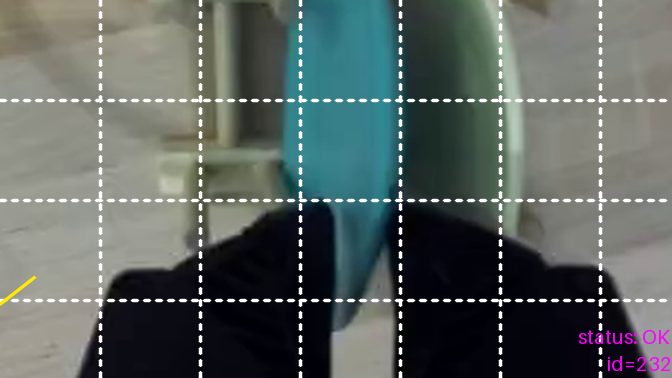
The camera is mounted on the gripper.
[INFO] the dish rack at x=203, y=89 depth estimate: 28 cm
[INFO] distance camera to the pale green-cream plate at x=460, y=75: 21 cm
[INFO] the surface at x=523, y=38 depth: 29 cm
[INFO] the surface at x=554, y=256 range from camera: 33 cm
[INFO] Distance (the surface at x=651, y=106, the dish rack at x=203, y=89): 17 cm
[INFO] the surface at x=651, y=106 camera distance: 31 cm
